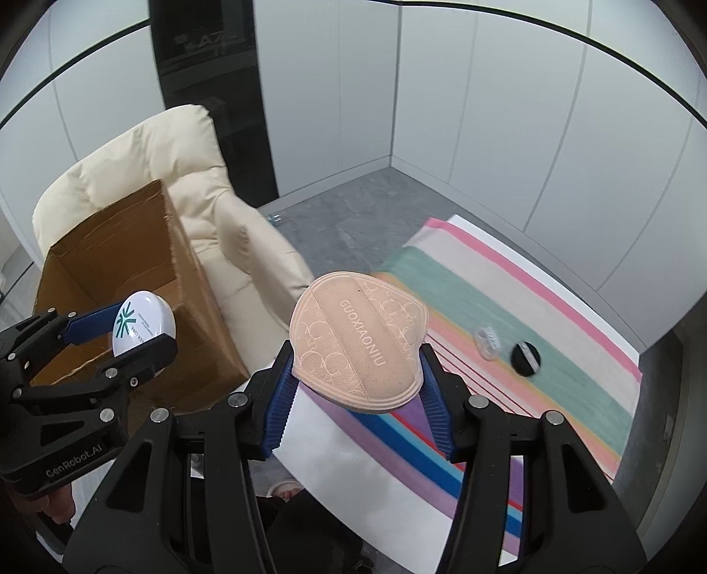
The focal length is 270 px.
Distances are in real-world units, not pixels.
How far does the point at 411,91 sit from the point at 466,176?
535 millimetres

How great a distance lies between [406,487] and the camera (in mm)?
241

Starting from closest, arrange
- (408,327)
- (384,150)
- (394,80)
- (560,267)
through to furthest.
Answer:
(408,327) < (560,267) < (394,80) < (384,150)

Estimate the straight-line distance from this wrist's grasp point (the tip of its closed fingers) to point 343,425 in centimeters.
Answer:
21.7

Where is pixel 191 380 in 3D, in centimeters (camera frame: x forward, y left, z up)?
(26.6, 19.3, -12.1)

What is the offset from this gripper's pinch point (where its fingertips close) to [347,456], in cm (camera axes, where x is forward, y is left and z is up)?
(14.0, 0.8, -17.2)

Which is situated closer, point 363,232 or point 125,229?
point 125,229

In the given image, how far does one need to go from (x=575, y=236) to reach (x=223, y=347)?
4.131 feet

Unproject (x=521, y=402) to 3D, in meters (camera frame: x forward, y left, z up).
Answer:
(0.298, -0.232, -0.173)

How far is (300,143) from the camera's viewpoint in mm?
1111

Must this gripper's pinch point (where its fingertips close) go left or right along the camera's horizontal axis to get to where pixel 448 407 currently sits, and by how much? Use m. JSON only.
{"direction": "right", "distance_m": 0.028}

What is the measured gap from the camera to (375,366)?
0.098 metres

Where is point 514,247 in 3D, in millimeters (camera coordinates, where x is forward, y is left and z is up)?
(1145, -770, 151)

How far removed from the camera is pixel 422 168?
4.589ft

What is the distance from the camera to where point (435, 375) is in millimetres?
90

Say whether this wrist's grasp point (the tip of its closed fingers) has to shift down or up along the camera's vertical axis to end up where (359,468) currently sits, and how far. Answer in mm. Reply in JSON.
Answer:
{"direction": "down", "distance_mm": 183}

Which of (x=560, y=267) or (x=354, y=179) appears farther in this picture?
(x=354, y=179)

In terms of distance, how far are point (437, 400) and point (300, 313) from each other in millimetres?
65

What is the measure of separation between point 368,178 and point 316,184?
33.1 centimetres

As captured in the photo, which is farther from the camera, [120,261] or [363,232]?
[363,232]

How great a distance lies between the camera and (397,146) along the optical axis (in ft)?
4.788

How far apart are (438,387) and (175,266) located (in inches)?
9.84

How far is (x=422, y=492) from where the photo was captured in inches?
9.31

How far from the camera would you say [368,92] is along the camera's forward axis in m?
1.132

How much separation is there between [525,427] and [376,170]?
164.1cm

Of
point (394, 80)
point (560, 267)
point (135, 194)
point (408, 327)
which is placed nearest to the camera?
point (408, 327)

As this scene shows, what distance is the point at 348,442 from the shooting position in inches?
11.01
